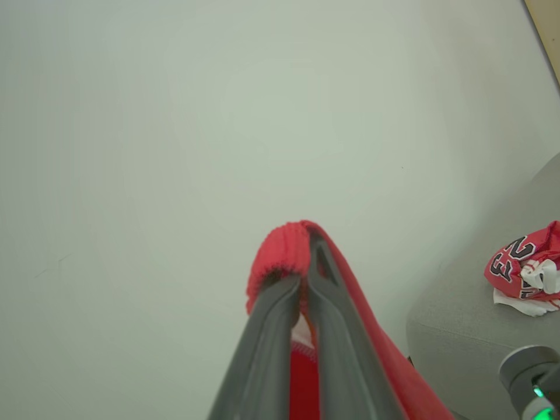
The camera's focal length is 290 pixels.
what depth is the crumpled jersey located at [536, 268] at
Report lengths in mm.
424 mm
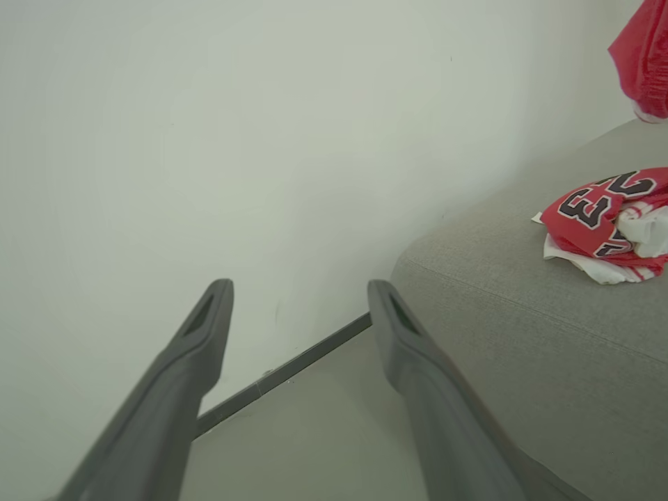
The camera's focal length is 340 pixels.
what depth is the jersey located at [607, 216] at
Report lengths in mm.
405 mm
